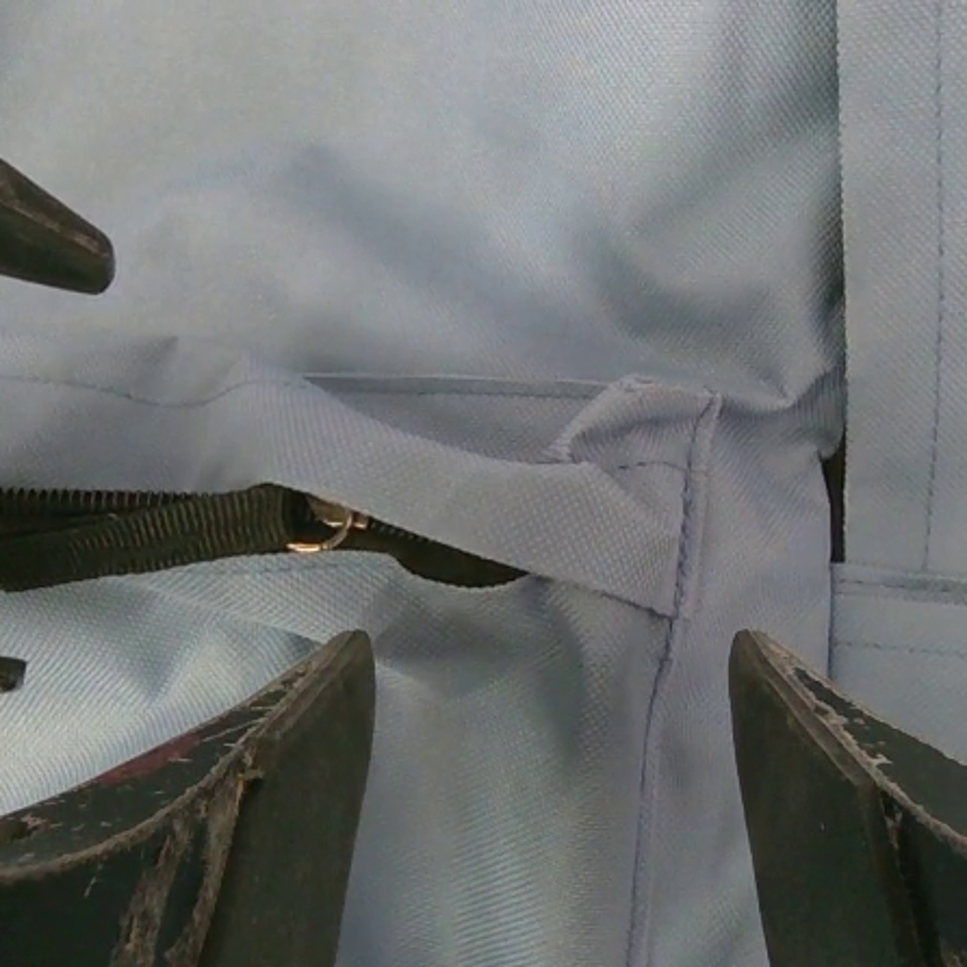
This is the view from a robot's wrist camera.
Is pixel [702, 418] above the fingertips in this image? Yes.
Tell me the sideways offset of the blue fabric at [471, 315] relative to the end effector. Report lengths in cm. The horizontal offset in the image from the tool tip to the blue fabric at [471, 315] is 1.8 cm left.
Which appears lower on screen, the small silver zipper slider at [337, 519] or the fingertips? In the photo, the fingertips appear lower than the small silver zipper slider at [337, 519].
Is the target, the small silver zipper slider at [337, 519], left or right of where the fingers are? To line up with the small silver zipper slider at [337, 519], the gripper must shift left.
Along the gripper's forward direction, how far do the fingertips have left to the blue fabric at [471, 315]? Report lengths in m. The remaining forward travel before the fingers are even with the blue fabric at [471, 315] is 0.079 m.
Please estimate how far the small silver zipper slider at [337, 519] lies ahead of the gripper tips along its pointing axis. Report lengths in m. The approach-axis offset between the TCP and the small silver zipper slider at [337, 519] is 0.018 m.
